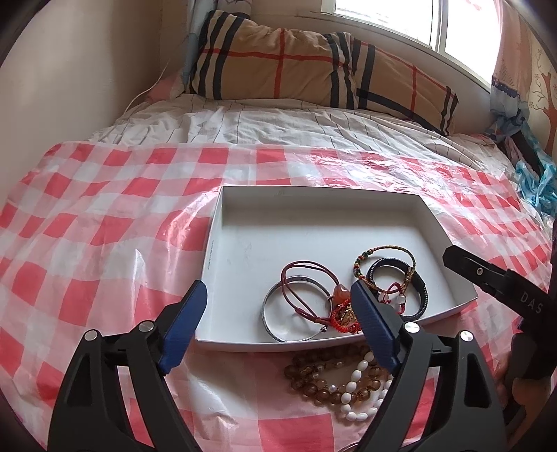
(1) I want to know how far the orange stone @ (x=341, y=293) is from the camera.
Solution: Approximately 184 mm
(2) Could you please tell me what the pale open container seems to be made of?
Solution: Probably plastic.
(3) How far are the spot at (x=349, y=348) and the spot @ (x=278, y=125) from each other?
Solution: Approximately 552 mm
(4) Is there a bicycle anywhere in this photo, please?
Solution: No, there isn't.
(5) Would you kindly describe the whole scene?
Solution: A white open box holding a few bracelets and bangles sits on a red-and-white checked cloth, with beaded strands lying in front of it. Dark gripper fingers reach in from the bottom and right edges. Behind the box are a pale rumpled sheet and plaid pillows near a bright window.
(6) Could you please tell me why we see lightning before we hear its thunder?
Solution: Light travels much faster than sound, so the flash reaches us first.
